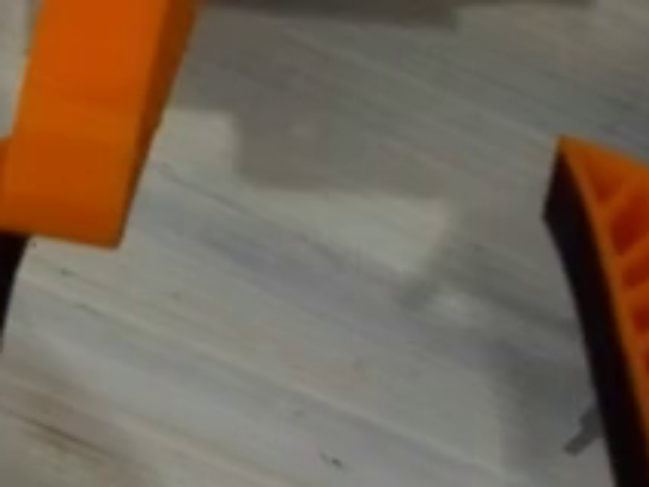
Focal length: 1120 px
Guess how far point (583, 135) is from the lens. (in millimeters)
approximately 259 mm
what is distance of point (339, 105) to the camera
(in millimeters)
approximately 259 mm
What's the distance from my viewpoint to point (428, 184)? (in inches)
approximately 10.7 in
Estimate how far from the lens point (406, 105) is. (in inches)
approximately 10.2 in
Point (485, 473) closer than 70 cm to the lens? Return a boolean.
true
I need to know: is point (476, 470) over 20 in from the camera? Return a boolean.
false
